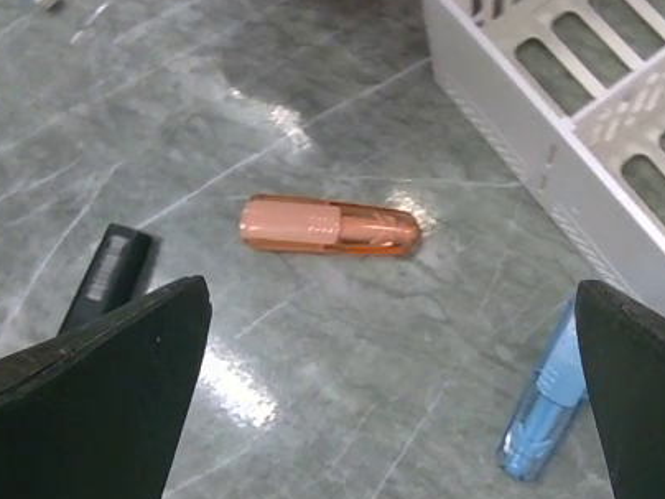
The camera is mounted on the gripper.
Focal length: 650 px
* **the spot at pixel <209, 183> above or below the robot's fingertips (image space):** above
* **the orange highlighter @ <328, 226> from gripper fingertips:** 16.1 cm
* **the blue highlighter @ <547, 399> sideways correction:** right 6.4 cm
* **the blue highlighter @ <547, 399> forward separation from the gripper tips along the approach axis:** 3.6 cm
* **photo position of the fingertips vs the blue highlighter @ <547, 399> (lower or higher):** higher
